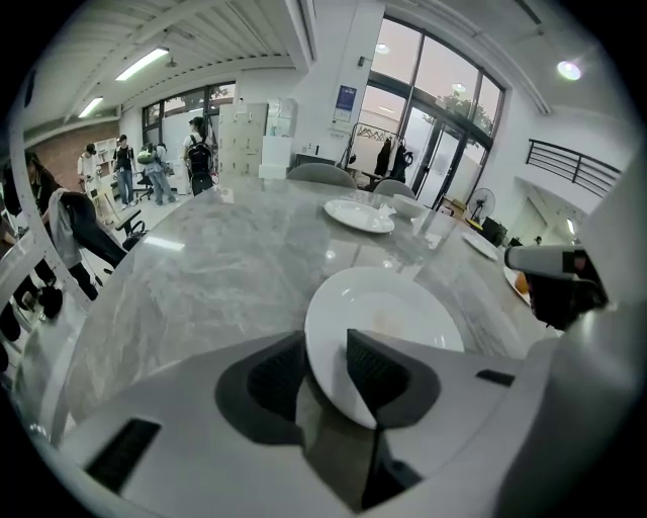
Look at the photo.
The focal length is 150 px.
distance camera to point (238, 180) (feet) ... 1.4
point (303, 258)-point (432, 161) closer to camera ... point (303, 258)
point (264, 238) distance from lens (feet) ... 0.7
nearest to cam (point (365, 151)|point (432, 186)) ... point (365, 151)
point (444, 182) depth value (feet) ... 9.8
